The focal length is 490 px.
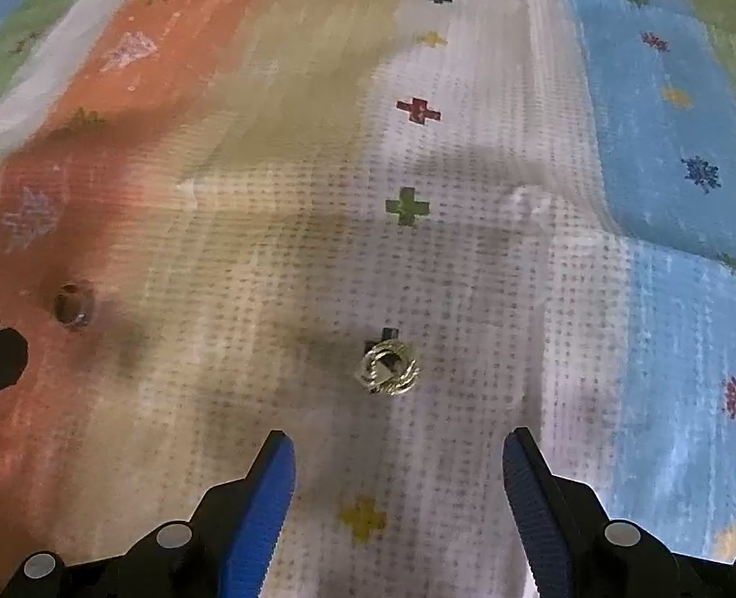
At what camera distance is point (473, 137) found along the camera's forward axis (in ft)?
0.648

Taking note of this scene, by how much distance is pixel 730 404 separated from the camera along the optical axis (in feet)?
0.472

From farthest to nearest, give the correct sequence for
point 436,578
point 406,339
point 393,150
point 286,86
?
point 286,86
point 393,150
point 406,339
point 436,578

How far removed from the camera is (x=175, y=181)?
0.199m

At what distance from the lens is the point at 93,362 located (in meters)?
0.170

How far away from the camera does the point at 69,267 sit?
189 millimetres

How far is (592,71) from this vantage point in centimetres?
22.0

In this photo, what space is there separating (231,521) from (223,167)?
15.8 cm

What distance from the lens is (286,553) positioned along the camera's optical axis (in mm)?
138

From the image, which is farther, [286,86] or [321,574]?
[286,86]

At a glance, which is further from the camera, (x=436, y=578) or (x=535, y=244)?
(x=535, y=244)

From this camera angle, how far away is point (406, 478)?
145mm

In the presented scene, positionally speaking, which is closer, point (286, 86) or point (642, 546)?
point (642, 546)

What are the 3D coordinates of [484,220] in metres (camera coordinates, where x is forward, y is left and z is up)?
(0.177, -0.043, 0.030)

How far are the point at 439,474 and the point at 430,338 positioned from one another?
0.046 metres

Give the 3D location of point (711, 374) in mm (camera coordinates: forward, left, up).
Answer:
(148, -129, -27)

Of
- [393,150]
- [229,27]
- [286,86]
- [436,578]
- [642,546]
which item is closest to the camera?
[642,546]

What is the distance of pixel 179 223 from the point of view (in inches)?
7.53

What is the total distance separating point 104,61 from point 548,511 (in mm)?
329

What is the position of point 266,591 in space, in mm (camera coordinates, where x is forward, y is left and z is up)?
(134, 35, -93)

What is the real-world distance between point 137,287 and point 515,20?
0.244m

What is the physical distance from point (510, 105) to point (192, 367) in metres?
0.178

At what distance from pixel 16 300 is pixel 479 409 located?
207 mm
